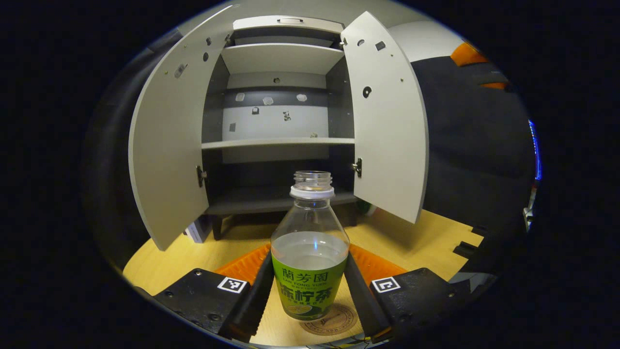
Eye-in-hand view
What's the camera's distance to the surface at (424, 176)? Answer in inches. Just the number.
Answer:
9.3
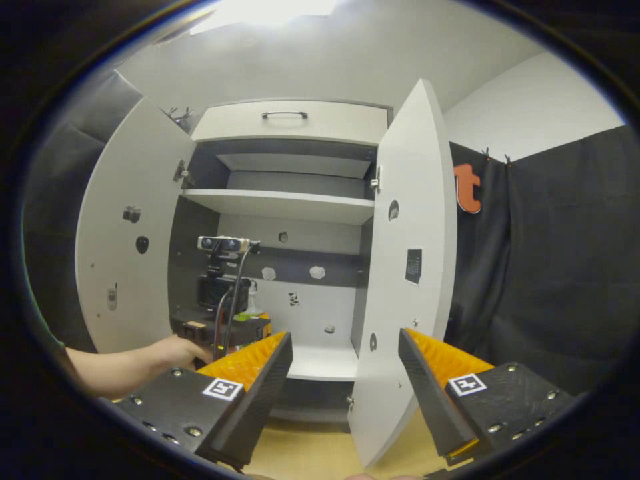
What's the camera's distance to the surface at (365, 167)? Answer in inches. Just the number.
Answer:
23.9
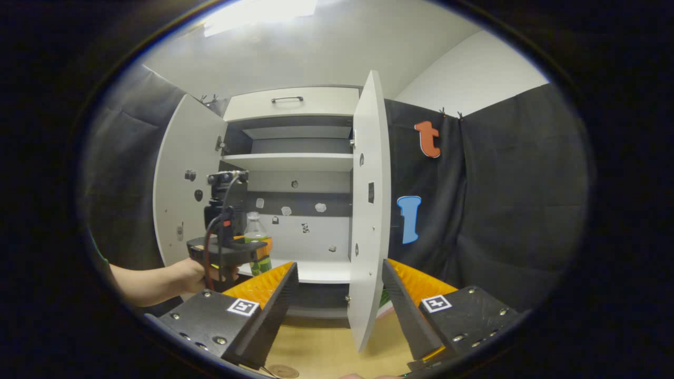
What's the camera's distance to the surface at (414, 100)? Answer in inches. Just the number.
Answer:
66.2
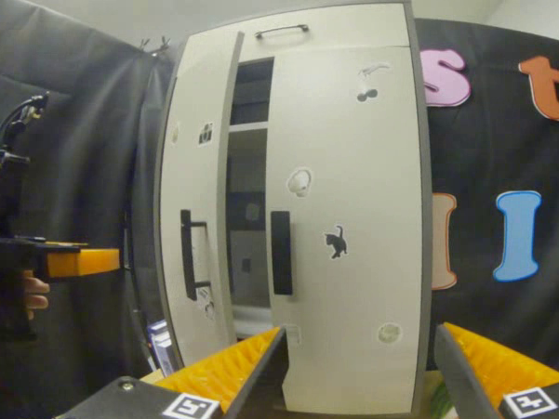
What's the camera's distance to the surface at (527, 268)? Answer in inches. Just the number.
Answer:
25.7
